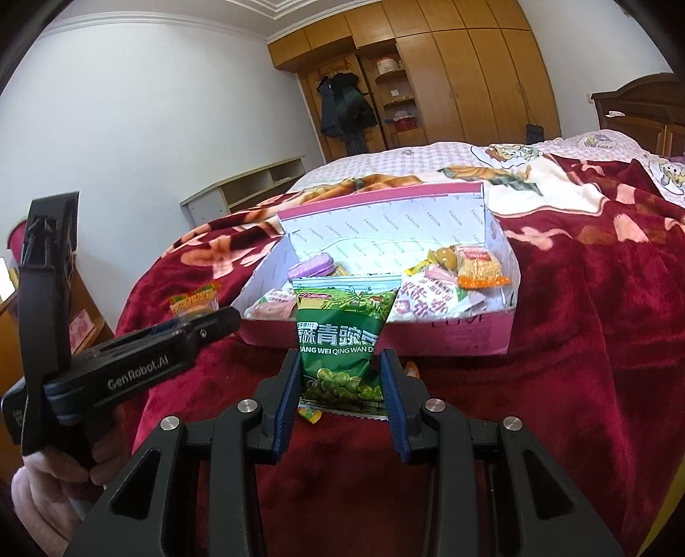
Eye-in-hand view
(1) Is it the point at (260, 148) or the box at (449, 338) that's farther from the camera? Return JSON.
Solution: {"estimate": "point at (260, 148)"}
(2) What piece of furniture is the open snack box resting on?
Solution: On the bed.
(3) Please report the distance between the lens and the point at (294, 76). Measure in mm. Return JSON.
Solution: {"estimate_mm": 2723}
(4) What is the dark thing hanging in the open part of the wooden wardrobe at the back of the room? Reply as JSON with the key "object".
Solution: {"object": "jacket"}
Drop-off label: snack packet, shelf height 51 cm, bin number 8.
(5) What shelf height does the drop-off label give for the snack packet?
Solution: The label gives a shelf height of 51 cm.
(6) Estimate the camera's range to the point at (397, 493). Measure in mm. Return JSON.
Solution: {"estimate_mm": 123}
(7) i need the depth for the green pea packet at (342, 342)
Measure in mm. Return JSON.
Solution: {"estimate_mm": 113}
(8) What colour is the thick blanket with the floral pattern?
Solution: The blanket is mostly dark red.
